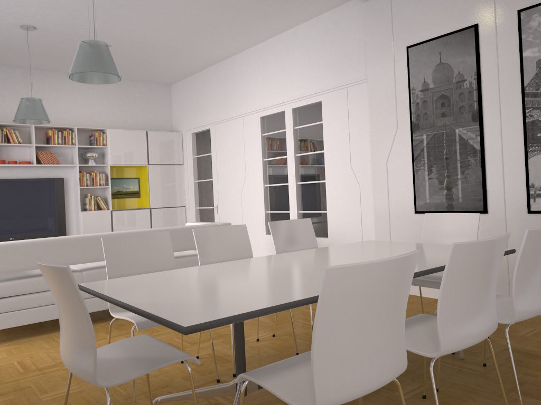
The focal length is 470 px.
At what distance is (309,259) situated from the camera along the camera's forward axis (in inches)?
119

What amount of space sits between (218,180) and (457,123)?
4687mm

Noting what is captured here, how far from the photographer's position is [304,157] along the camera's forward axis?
661 cm

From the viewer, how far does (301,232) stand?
405cm

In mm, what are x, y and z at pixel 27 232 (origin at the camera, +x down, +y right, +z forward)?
(663, -4004, 7726)

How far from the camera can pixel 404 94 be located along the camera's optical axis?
5.03 meters

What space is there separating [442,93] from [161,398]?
3790mm

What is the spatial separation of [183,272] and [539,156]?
3.16m

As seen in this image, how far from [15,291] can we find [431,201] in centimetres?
400

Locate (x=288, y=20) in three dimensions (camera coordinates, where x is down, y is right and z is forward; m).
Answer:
(-2.34, 0.25, 6.35)

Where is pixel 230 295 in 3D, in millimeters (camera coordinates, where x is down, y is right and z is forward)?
(446, -175, 2028)

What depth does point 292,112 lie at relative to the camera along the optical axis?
6.71 m

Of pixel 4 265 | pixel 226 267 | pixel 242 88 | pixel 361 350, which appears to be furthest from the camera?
pixel 242 88

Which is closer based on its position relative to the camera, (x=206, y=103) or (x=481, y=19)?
(x=481, y=19)

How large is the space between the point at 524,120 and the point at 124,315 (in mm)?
3599

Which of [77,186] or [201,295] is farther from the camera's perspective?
[77,186]

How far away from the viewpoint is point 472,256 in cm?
190

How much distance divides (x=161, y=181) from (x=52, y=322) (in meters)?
4.66

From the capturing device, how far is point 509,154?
4189 mm

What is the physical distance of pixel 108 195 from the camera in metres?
8.45

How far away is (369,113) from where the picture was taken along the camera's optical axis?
17.7ft

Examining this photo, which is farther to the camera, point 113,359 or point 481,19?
point 481,19

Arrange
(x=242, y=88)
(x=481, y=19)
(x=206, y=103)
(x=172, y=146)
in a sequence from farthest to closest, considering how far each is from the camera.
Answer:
(x=172, y=146), (x=206, y=103), (x=242, y=88), (x=481, y=19)
